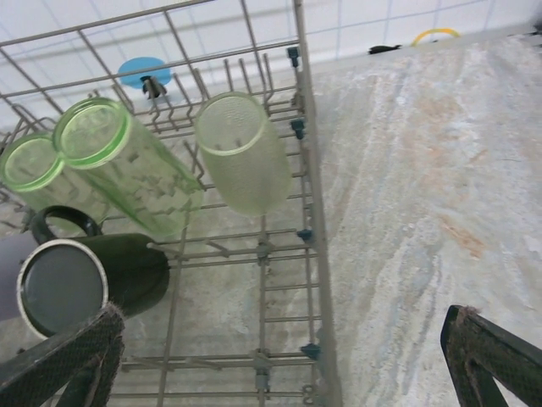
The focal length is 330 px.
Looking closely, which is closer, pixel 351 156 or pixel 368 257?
pixel 368 257

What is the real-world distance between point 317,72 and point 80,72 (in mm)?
387

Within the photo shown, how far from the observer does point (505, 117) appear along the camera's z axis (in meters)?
0.40

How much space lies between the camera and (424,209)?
35.9cm

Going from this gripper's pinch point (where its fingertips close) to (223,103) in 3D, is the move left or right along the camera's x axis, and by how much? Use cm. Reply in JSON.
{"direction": "left", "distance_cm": 4.2}

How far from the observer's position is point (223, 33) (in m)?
0.50

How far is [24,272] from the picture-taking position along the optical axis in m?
0.26

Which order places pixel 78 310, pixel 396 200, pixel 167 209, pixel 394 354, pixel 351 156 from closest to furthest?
1. pixel 78 310
2. pixel 394 354
3. pixel 167 209
4. pixel 396 200
5. pixel 351 156

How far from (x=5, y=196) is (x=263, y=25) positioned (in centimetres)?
42.7

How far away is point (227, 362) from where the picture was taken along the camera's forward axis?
1.025 feet

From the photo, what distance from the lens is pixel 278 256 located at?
0.36 metres

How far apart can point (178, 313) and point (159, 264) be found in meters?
0.06

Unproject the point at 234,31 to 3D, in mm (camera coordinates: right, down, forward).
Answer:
(-61, -260, 498)

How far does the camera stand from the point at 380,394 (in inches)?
10.99

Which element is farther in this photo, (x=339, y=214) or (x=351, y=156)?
(x=351, y=156)

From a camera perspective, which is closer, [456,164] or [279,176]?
[279,176]

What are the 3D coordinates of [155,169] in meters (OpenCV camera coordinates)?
(-0.105, -0.031, 0.291)

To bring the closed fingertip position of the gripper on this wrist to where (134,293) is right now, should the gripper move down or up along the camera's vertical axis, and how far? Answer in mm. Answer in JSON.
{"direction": "down", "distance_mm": 41}

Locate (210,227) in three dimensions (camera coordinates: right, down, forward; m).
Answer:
(-0.077, 0.028, 0.399)

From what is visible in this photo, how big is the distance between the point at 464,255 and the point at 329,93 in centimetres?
28.3

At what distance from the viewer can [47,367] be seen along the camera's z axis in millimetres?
66

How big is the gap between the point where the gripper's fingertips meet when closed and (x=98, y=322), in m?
0.05

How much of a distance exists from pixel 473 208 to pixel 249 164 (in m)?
0.25

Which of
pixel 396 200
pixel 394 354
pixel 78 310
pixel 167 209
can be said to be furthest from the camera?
pixel 396 200

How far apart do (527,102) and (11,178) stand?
0.58 m

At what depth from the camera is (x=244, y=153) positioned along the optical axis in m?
0.25

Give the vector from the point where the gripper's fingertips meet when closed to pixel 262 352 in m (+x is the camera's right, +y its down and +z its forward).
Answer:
(-0.012, 0.091, 0.186)
